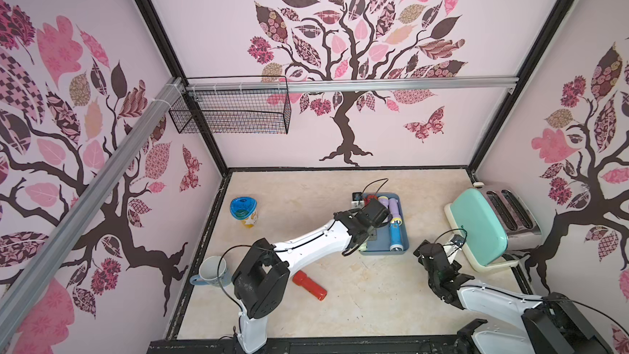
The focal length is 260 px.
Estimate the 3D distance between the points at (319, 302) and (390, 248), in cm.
30.8
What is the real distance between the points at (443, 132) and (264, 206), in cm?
85.1
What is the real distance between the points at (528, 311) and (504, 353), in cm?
17.5
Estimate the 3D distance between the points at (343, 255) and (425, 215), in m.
0.502
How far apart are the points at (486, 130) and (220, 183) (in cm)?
122.8
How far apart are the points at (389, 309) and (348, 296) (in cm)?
13.7
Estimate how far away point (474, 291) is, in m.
0.592
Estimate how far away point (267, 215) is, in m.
1.054
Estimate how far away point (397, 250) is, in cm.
94.5
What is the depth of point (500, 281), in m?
0.897
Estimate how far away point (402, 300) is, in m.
0.858
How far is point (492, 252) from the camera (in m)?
0.814
